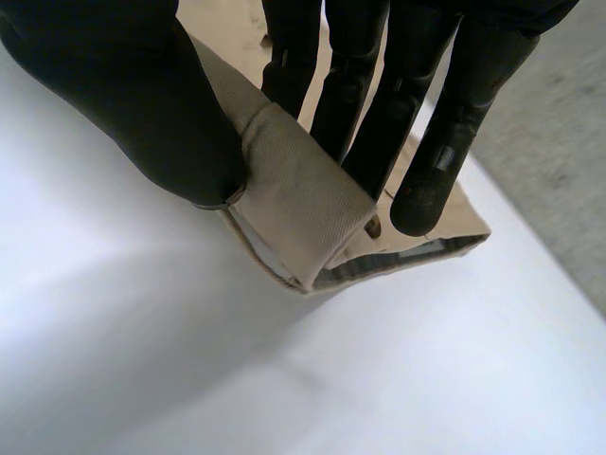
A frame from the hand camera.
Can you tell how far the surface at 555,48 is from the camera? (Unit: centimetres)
50.9 centimeters
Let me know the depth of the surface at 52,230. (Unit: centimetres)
18.6 centimeters
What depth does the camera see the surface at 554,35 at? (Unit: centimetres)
50.7 centimeters
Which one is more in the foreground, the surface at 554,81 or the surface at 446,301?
The surface at 446,301
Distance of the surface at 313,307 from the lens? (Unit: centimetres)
24.9 centimeters
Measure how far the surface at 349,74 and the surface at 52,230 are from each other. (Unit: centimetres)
16.2 centimeters
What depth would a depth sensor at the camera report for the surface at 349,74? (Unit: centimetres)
13.3 centimeters
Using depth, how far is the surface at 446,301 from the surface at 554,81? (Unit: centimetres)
39.5 centimeters
